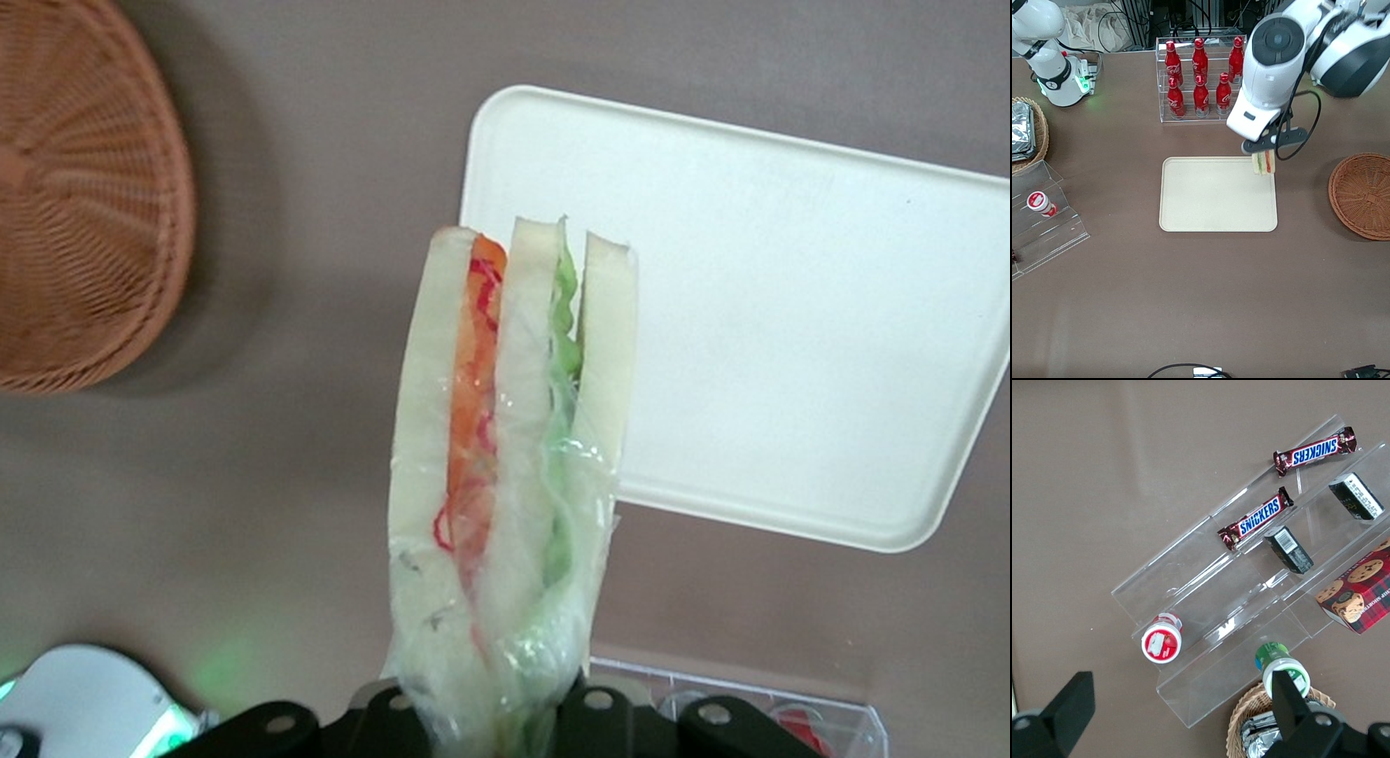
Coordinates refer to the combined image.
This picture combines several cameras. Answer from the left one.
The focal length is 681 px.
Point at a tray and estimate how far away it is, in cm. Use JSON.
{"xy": [835, 333], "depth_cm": 46.4}
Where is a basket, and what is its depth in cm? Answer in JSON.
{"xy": [83, 210], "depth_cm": 46.3}
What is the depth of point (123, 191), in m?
0.46
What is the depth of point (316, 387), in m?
0.51
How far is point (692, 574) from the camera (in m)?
0.54
